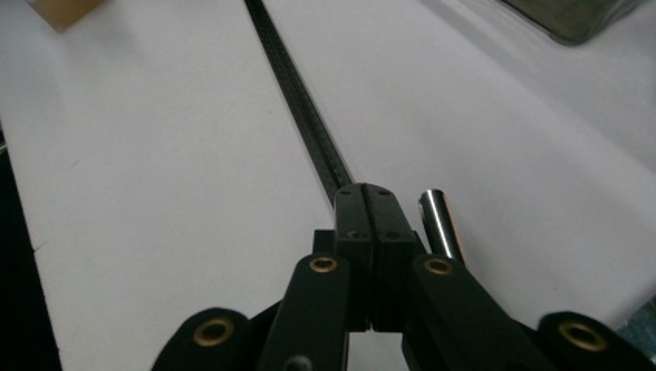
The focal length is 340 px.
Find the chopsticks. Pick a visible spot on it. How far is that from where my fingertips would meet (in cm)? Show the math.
Where the fingertips would meet: pixel (354, 205), depth ~ 11.2 cm
Chopsticks: pixel (299, 116), depth ~ 16.5 cm
Ahead = object depth - fingertip depth = 16.5 - 11.2 = 5.3 cm
Right of the fingertips ~ -2.3 cm
Down from the fingertips ~ -4.0 cm
Distance = sqrt(ahead**2 + right**2 + down**2) = sqrt(5.3**2 + (-2.3)**2 + (-4.0)**2) = 7.0 cm
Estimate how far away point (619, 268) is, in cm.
11.9
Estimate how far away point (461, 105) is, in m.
0.16
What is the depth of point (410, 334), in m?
0.07
